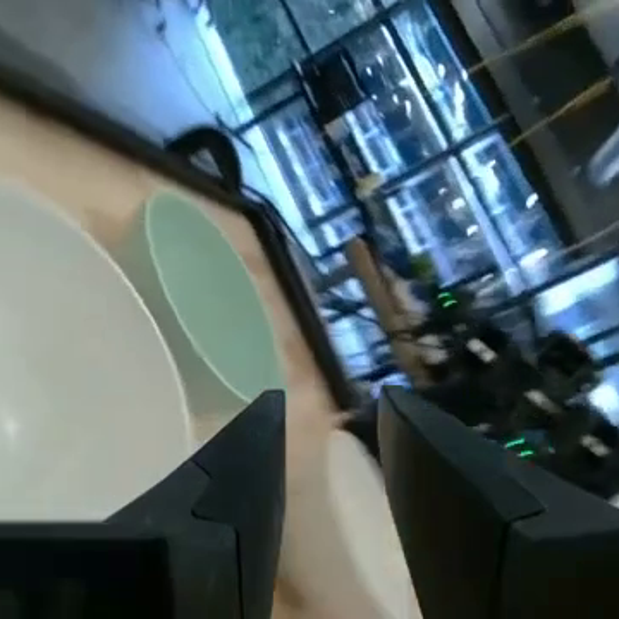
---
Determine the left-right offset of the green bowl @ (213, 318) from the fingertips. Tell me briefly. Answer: Should be 5.9 cm left.
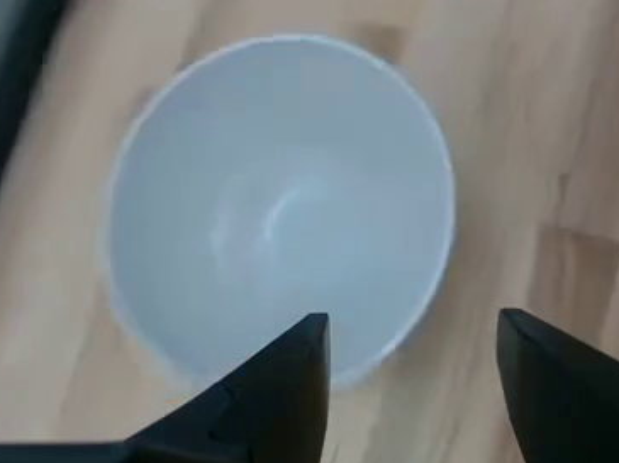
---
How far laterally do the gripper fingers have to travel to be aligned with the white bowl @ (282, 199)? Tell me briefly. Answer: About 5.1 cm left.
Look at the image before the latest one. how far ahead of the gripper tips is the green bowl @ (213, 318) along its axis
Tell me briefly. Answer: 29.5 cm more.
